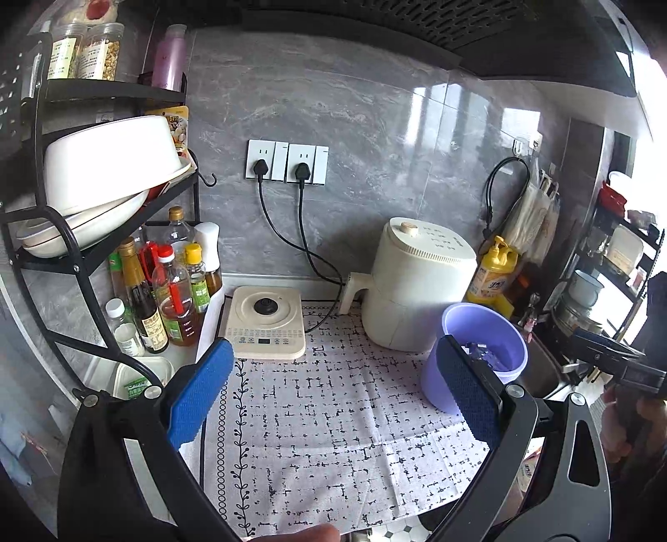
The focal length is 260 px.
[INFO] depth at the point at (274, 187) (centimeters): 54.4
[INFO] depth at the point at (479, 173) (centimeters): 60.3
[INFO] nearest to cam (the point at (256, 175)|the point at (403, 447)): point at (403, 447)
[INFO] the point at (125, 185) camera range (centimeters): 16.8
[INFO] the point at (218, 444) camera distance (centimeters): 31.1
